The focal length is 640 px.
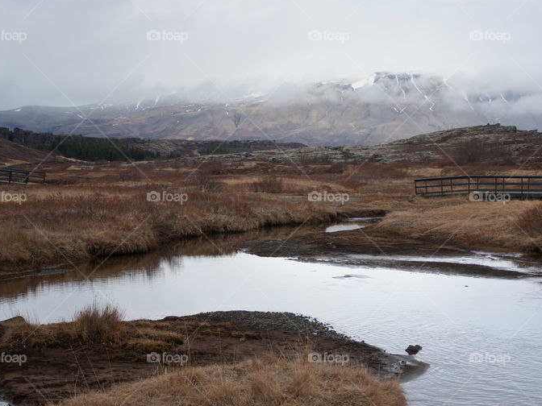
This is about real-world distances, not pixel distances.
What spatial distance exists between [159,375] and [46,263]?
16.8 metres

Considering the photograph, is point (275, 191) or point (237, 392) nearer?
point (237, 392)

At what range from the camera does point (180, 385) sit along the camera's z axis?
9.41 metres

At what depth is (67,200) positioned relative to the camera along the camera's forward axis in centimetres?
3720

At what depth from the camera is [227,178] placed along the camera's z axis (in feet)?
237

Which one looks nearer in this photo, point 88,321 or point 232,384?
point 232,384

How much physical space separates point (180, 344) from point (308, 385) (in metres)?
4.99

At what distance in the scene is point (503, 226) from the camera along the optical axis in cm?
3165

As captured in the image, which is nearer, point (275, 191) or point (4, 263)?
point (4, 263)

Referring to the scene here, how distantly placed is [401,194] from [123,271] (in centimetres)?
3205

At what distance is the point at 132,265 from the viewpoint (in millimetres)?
25848

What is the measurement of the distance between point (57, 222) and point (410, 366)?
21192mm

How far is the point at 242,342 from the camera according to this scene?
45.1ft

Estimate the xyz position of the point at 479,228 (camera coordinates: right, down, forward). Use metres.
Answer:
(10.83, 1.32, 32.49)

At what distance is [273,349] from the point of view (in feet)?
43.2

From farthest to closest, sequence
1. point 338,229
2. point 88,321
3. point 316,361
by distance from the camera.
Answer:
point 338,229, point 88,321, point 316,361

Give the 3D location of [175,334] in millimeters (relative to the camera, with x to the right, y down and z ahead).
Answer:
(-2049, 2840, 13844)

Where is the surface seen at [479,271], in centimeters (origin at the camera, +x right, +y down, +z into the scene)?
(780, 258, 2338)

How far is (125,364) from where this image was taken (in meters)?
12.0

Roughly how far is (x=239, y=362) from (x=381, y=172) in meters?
64.3

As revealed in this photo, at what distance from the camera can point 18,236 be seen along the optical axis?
26.4 m

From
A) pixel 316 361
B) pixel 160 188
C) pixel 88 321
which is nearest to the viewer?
pixel 316 361

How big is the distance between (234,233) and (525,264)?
1773 centimetres
